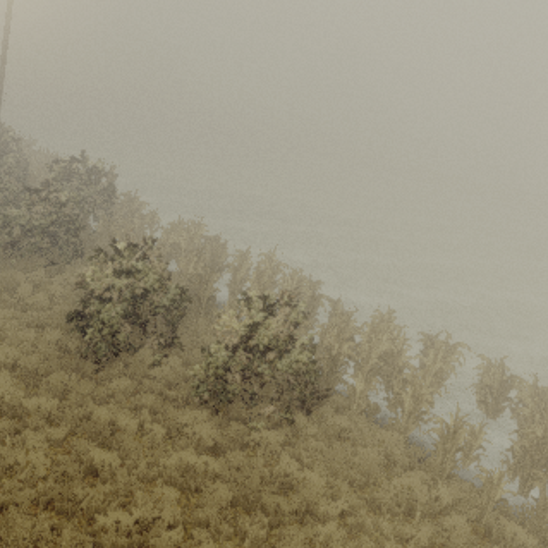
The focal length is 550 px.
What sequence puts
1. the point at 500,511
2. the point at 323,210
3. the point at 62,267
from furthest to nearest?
the point at 323,210
the point at 62,267
the point at 500,511

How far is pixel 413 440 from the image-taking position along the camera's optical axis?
1352 centimetres

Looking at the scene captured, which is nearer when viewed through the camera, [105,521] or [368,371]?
[105,521]

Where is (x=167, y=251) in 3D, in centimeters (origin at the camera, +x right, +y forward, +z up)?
(-407, 2039, 90)

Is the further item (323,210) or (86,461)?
(323,210)

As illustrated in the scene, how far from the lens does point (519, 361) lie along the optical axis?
20.3 meters

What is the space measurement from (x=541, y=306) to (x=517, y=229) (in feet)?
82.3

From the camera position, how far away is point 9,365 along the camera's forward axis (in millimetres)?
12144

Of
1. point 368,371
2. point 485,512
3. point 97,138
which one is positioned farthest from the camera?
point 97,138

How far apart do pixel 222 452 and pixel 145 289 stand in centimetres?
425

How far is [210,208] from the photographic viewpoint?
110ft

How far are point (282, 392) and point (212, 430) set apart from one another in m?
2.08

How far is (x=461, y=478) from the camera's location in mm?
12514

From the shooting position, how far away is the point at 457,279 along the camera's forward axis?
29.5 metres

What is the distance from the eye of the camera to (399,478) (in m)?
10.8

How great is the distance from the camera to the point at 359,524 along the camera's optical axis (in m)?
10.1

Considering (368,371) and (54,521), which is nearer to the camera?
(54,521)

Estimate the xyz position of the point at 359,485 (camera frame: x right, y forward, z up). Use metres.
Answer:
(1.61, 11.27, -4.06)

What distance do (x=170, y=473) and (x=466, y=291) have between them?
2102 centimetres

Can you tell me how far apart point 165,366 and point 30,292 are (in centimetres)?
521

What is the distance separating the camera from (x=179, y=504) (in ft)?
32.1
